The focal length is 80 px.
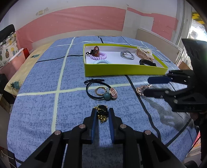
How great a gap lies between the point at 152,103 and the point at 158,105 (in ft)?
0.056

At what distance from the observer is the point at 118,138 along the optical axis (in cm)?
6.3

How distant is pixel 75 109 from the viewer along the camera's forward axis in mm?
124

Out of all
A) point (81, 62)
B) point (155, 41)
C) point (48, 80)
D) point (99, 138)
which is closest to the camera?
point (99, 138)

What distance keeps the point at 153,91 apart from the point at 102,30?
1.430 meters

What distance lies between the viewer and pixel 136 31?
124.3 cm

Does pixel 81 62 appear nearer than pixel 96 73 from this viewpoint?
No

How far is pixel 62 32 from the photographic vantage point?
41.42 inches

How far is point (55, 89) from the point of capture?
15.1cm

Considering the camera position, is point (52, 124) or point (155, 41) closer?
point (52, 124)

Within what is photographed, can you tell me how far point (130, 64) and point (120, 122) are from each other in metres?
0.136

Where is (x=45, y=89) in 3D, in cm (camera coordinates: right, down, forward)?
(-12.9, 0.9, 14.7)

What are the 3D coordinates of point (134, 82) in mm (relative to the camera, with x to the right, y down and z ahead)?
(73, -4, 184)

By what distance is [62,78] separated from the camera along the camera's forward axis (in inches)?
6.92

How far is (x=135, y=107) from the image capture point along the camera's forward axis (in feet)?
0.449

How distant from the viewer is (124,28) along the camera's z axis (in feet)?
3.951

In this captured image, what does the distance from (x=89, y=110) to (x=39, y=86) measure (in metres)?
0.139
